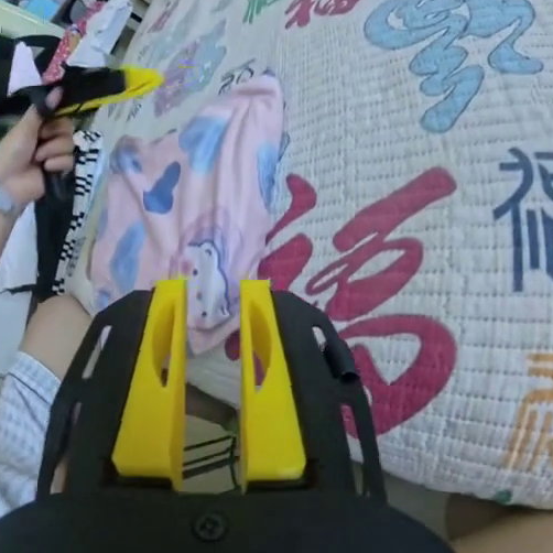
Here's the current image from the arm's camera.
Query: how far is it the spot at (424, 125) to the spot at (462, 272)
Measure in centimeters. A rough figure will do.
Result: ~11 cm.
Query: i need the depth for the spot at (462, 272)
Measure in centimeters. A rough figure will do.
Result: ~18 cm.
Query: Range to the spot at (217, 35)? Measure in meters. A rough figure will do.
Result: ~0.44 m.
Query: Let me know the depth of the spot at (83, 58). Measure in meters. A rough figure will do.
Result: ~1.06 m.
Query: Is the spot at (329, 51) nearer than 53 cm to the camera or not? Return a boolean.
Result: True
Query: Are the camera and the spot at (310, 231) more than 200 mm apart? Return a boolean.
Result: True
